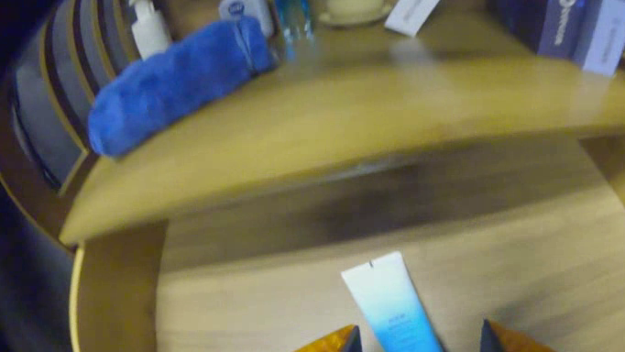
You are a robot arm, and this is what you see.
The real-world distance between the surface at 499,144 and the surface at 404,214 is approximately 5.2 inches.
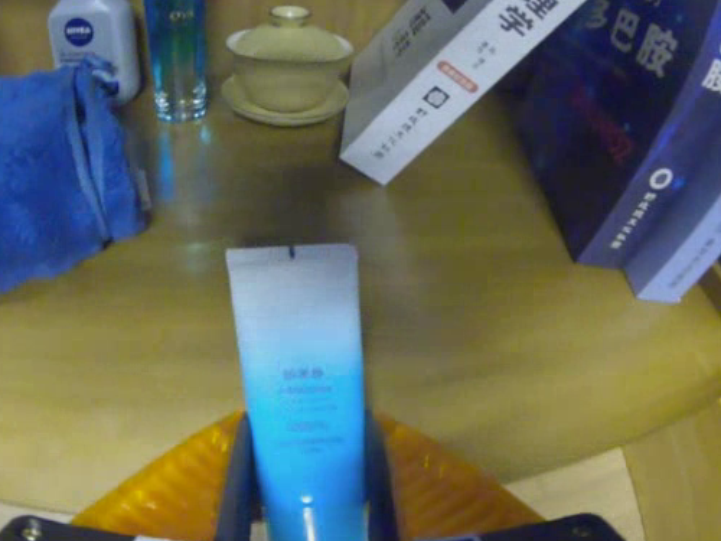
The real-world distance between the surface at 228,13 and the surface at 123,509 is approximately 14.5 inches.
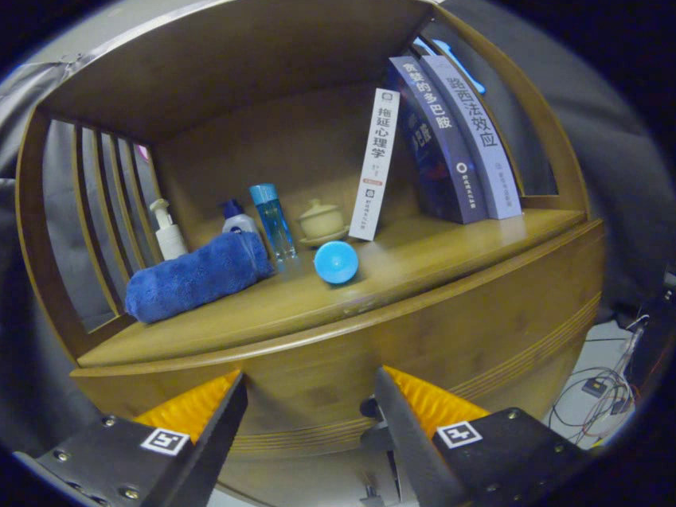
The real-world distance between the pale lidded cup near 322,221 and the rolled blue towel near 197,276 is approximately 8.4 inches.
